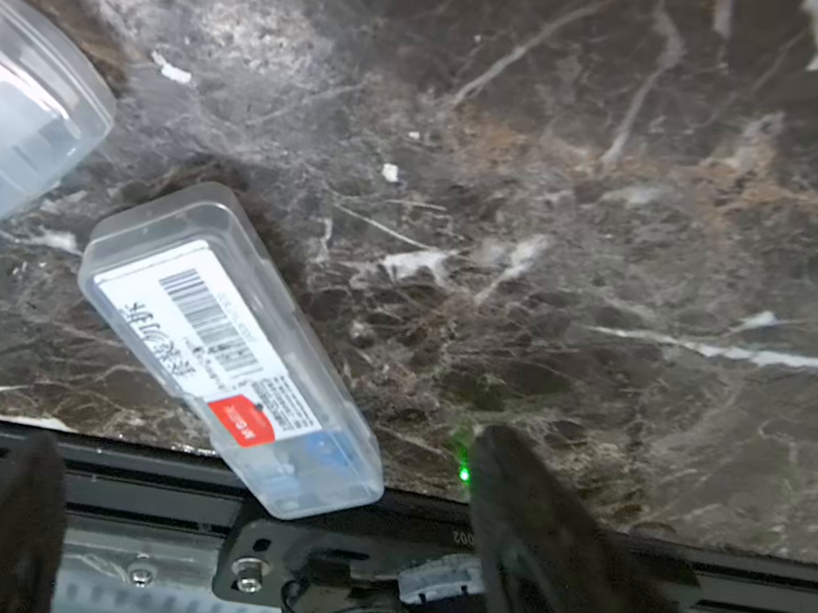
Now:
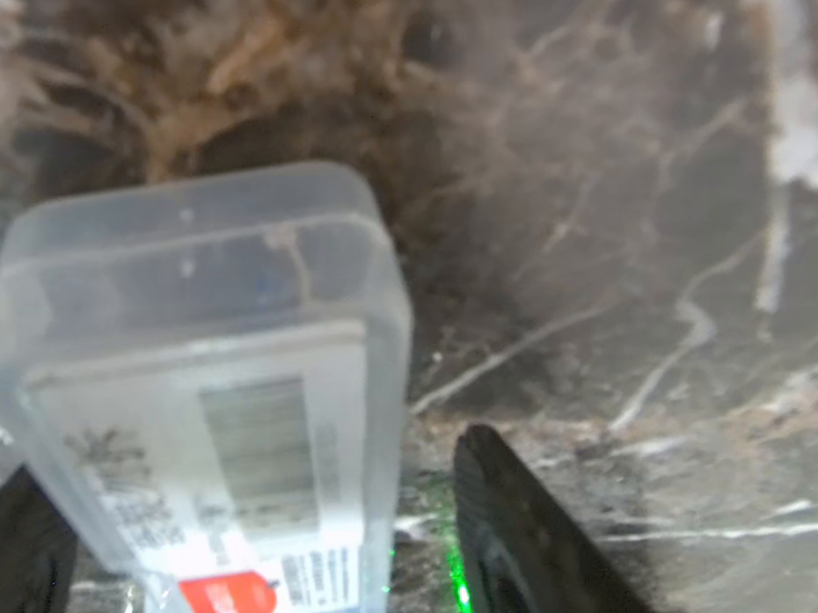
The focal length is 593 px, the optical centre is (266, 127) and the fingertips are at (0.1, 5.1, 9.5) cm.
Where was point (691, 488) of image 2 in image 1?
[669, 266]
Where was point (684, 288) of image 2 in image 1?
out of view
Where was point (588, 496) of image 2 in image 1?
[583, 256]
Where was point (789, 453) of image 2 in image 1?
[750, 233]
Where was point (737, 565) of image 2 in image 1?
[714, 407]
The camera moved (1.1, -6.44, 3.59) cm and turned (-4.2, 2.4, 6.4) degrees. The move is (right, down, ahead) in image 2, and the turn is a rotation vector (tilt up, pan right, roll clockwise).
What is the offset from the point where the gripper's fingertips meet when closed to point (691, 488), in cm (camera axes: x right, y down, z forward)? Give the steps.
In image 1: (669, 266)
Lens distortion: small
Corrected for the turn = (669, 266) rotated by (4.2, -2.4, -6.4) degrees = (639, 175)
Shift in y = 175 - 488 = -313 px
Pixels from centre = 175 - 127 = 48 px
Depth = (focal length * move down - pixels from centre * move ahead) / shift = (593 * (-6.44) - 48 * 3.59) / (-313) = (-3818.92 - 172.32) / (-313) = -3991.24 / (-313) = 12.8 cm
Right of the camera ~ 9.2 cm
Down from the camera ~ 7.3 cm
From the fingertips = (right, down, depth) - fingertips = (9.2, 7.3, 12.8) - (0.1, 5.1, 9.5) = (9.1, 2.2, 3.3) cm
If I closed now, would that point be between the fingertips? no
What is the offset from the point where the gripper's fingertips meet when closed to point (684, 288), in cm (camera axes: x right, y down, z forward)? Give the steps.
In image 1: out of view, so can't triangulate
Depth ~ 8.6 cm
Right of the camera = (x - centre x) * depth / focal length = (684 - 266) * 8.6 / 593 = 6.1 cm
Down from the camera = (y - centre y) * depth / focal length = (288 - 127) * 8.6 / 593 = 2.3 cm
From the fingertips = (right, down, depth) - fingertips = (6.1, 2.3, 8.6) - (0.1, 5.1, 9.5) = (6.0, -2.8, -0.9) cm
If I closed now, would that point be between the fingertips? no
